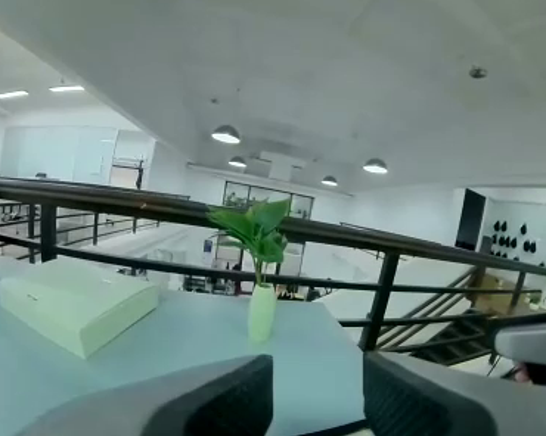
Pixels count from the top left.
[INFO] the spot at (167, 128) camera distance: 429.8 centimetres.
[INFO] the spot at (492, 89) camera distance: 213.0 centimetres.
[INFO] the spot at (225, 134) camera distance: 387.0 centimetres.
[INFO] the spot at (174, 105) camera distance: 396.2 centimetres.
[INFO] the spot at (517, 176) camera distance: 216.4 centimetres.
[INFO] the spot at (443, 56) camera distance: 217.4 centimetres.
